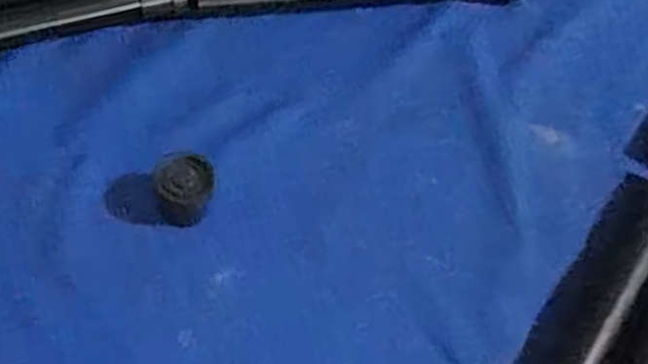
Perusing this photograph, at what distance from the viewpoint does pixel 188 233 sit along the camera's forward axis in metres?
0.45

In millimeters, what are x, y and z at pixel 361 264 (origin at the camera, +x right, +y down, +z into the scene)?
(20, 47, 466)

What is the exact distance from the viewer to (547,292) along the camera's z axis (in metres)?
0.47

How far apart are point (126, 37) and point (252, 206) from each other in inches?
6.11

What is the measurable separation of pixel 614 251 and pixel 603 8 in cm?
21.9

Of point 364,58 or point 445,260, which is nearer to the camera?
point 445,260

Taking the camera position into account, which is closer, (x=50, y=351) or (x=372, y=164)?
(x=50, y=351)

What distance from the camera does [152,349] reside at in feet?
1.35

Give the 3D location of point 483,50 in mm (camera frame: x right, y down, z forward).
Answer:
(112, -94, 572)

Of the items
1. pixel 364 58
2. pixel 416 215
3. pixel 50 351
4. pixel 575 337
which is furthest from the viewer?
pixel 364 58

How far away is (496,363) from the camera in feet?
1.44

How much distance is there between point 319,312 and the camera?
44.5 cm

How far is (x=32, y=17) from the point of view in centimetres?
50.2

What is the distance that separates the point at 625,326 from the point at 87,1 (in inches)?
15.05

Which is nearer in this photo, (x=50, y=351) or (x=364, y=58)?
(x=50, y=351)

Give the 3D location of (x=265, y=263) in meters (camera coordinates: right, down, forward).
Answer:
(-0.034, 0.047, 0.453)

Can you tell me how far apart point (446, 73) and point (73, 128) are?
25.9 cm

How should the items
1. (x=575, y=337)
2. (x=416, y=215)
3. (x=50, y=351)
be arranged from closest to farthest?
(x=50, y=351)
(x=575, y=337)
(x=416, y=215)

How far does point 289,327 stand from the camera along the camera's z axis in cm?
43.5

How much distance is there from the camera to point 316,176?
1.619 ft

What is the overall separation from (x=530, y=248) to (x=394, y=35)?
17.6 cm

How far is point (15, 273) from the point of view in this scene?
0.41m

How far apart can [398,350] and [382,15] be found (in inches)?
9.81
